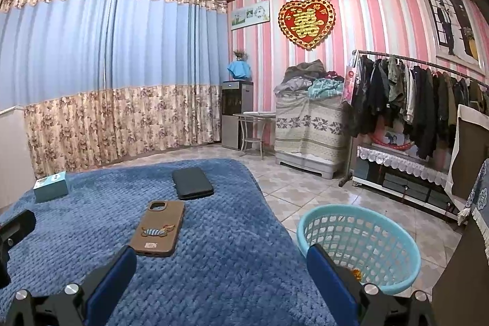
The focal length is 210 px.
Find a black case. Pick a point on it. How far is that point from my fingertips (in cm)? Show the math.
Where the fingertips would meet: at (222, 242), depth ~ 12.9 cm
Black case: at (192, 184), depth ~ 49.8 cm
Forward = object depth - fingertip depth = 49.8 - 12.9 = 36.9 cm
Right of the fingertips ~ -6.9 cm
Down from the fingertips ~ -3.7 cm
Straight-line distance = sqrt(forward**2 + right**2 + down**2) = sqrt(36.9**2 + (-6.9)**2 + (-3.7)**2) = 37.7 cm
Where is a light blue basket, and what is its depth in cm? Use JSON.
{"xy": [359, 238], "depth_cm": 39.4}
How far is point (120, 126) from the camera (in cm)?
236.5
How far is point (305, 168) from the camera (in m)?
2.108
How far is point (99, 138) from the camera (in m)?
2.194
